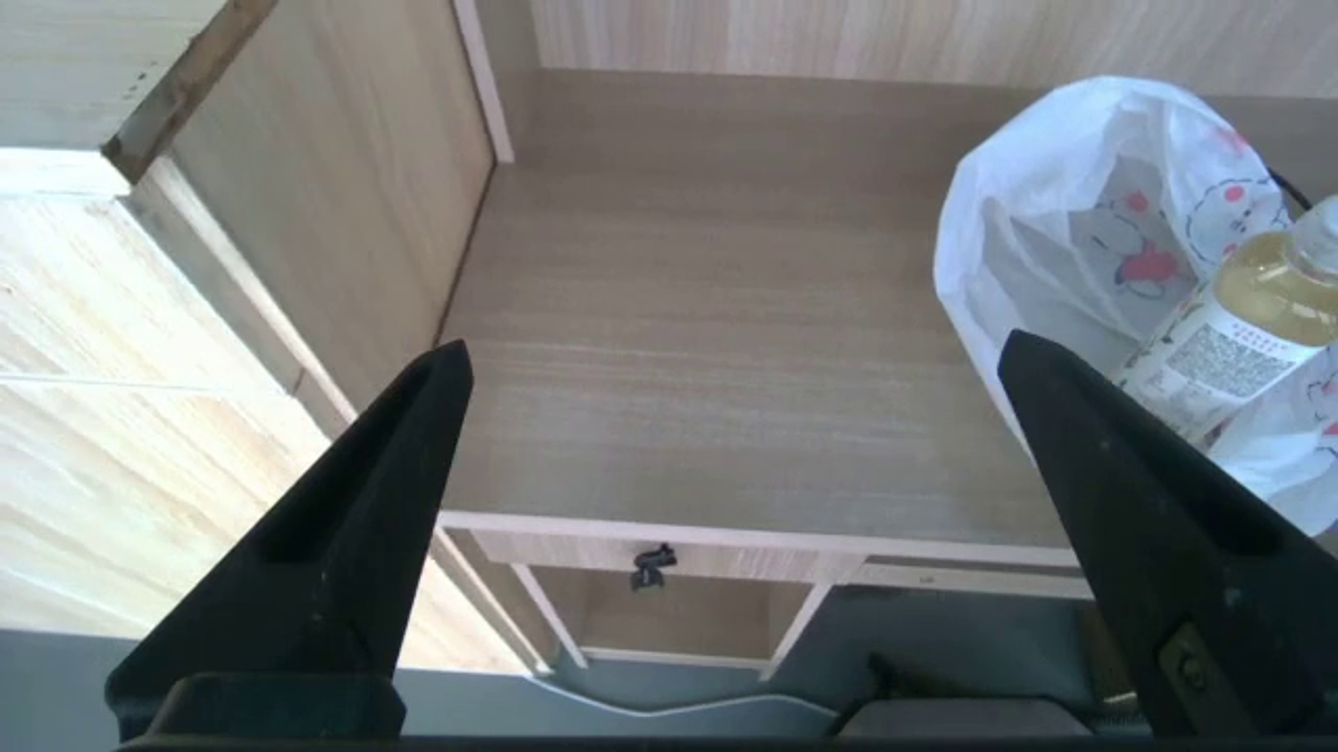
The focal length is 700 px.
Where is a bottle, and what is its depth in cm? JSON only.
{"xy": [1251, 322], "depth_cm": 35.9}
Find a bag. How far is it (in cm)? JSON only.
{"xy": [1117, 189], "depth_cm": 53.9}
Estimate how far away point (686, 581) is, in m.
1.000
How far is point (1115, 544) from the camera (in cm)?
9.6
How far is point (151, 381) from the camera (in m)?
0.342
